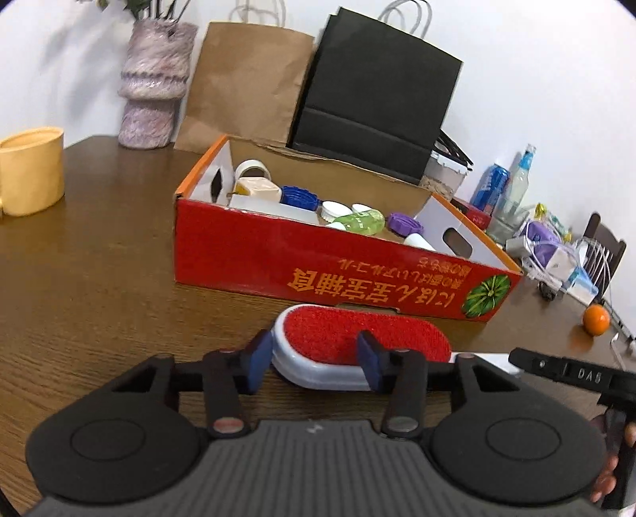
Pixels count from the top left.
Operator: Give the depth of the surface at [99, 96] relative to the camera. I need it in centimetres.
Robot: 44.2 cm
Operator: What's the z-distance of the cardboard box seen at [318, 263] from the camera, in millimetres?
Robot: 212 mm
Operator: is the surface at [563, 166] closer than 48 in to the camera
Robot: Yes
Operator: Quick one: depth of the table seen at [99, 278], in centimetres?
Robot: 18.4 cm
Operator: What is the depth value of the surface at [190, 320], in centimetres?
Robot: 18.7 cm
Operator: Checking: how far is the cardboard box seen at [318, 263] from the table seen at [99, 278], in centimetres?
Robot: 17.1 cm
